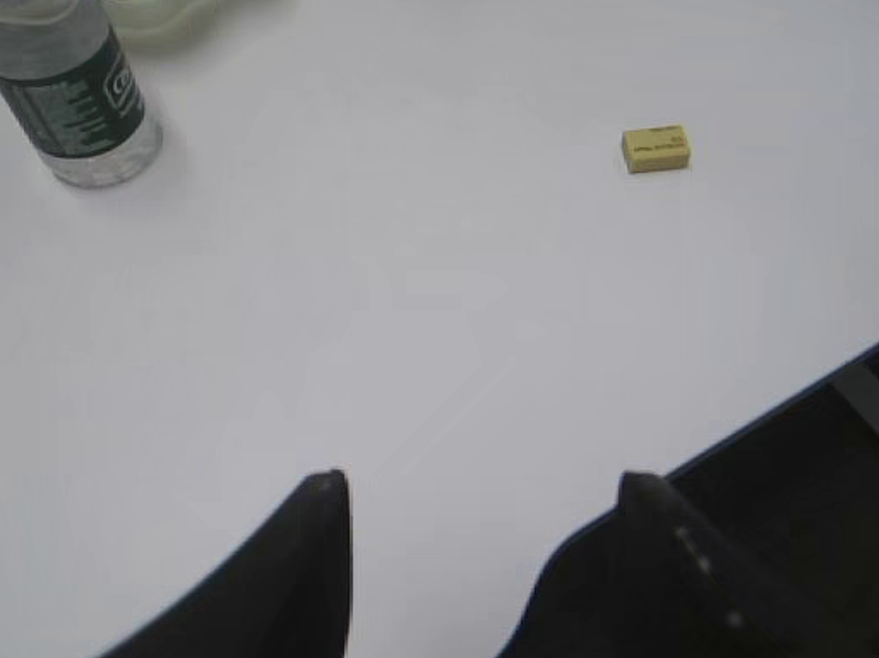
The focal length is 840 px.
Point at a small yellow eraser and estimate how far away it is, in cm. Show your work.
Position in the image: (653, 149)
Opposite edges: (623, 153), (688, 145)
Apparent size = √((688 - 623)² + (153 - 145)²) = 65 px
Physical size ≈ 3.4 cm
Distance = focal length · physical size / apparent size = 840 · 3.4 / 65 = 43.9 cm
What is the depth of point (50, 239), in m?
0.421
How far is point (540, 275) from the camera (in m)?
0.410
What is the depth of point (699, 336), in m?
0.391
